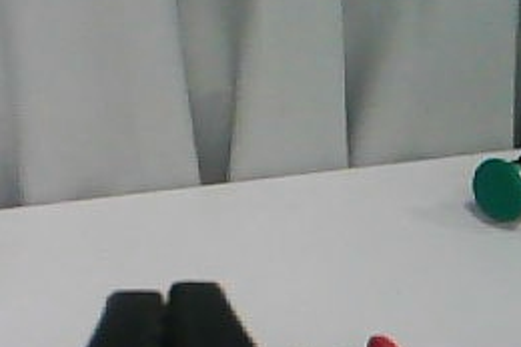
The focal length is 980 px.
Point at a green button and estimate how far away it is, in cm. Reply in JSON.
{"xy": [501, 185], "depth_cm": 57.2}
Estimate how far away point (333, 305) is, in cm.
52.7
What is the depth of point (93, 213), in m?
0.65
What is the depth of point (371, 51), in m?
0.66
